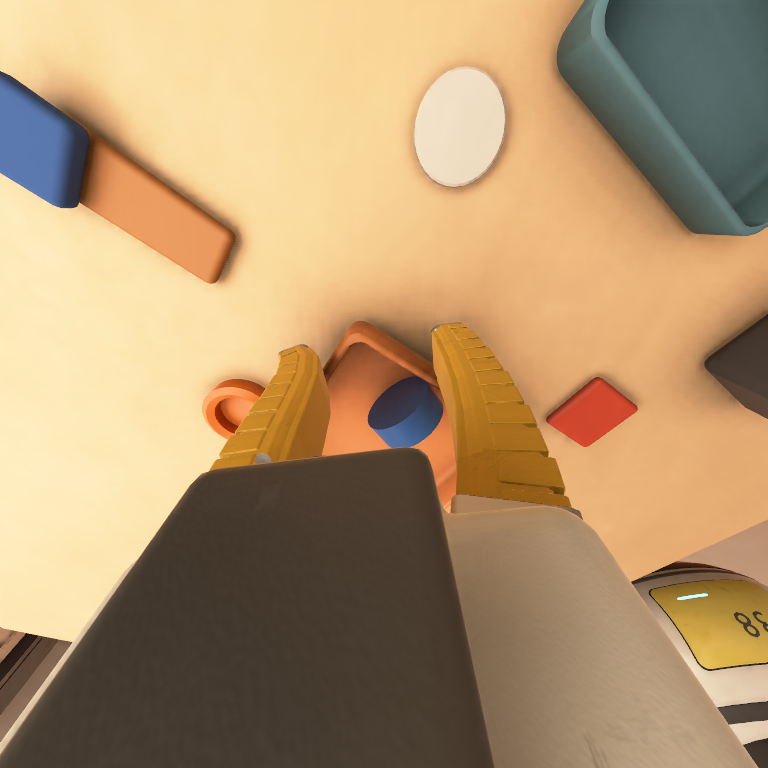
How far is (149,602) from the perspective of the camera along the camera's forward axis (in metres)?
0.02

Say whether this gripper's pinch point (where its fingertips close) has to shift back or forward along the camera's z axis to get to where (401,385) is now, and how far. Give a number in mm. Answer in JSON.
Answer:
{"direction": "forward", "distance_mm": 30}

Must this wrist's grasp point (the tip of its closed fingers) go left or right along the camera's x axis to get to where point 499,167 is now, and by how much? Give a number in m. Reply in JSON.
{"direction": "right", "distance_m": 0.065}

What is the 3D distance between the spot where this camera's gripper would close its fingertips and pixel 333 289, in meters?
0.05

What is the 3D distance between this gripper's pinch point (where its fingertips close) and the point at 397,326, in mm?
35

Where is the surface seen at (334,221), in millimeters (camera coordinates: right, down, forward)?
(-28, -92, 159)

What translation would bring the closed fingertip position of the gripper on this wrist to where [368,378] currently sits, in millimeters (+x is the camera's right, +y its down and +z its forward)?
(-6, 12, 36)

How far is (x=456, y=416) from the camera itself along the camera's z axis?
92 mm

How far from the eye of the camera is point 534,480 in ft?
0.21

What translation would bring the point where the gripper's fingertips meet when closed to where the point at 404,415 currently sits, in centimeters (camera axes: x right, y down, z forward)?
(1.7, 3.4, -0.1)

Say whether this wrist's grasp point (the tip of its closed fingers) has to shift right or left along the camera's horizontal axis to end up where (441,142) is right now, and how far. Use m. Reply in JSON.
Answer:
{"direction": "right", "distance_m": 0.033}

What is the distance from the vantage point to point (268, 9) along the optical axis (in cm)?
12.0

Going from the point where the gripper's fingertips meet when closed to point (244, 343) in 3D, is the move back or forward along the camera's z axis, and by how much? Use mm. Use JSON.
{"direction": "forward", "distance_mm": 28}

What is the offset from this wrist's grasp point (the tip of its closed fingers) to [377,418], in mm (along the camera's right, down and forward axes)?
(1, 38, 16)

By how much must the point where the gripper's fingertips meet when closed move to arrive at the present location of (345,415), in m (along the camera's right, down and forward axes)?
(-0.025, 0.040, 0.053)

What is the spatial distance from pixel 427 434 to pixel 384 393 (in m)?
0.05

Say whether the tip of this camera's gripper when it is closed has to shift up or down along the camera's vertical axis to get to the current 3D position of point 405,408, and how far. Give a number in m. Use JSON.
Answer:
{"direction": "down", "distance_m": 0.031}

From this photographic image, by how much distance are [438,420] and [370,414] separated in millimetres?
48

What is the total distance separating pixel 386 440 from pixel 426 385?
44mm

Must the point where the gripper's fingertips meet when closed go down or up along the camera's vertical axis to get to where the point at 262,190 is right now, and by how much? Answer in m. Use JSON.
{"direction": "up", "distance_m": 0.089}
